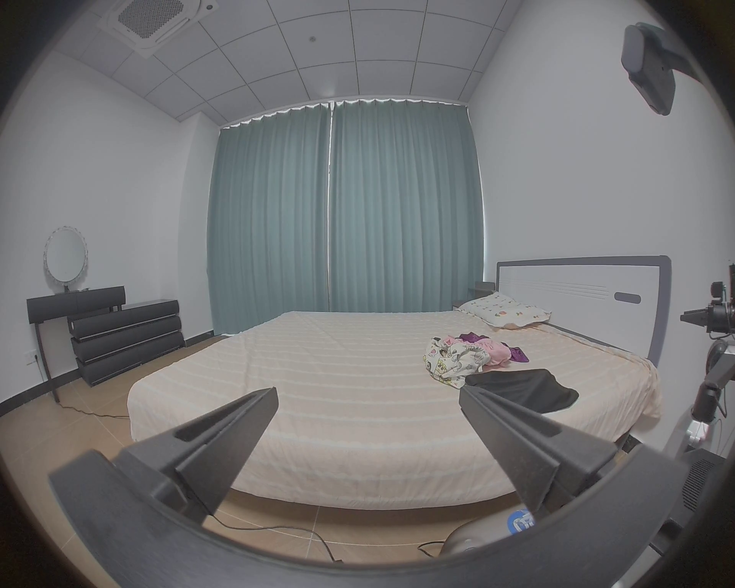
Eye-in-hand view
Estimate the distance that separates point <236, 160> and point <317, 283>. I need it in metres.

1.93m

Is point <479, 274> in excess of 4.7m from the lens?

no

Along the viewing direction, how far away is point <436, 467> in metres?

0.32m

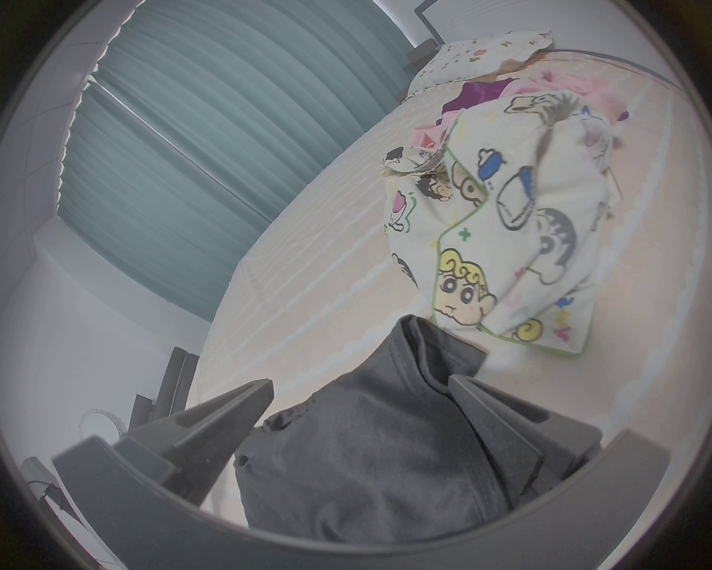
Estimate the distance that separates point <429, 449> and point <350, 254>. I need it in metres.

0.26m

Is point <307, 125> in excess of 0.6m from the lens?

yes

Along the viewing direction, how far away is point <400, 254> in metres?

0.16m

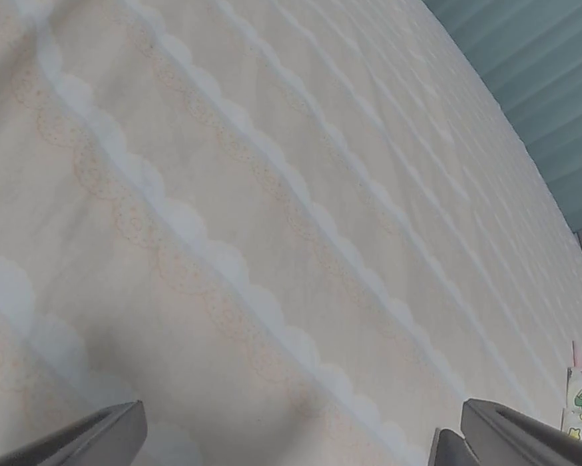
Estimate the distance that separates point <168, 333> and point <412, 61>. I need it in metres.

0.53m

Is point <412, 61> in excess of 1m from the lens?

no

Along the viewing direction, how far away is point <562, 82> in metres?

1.09m

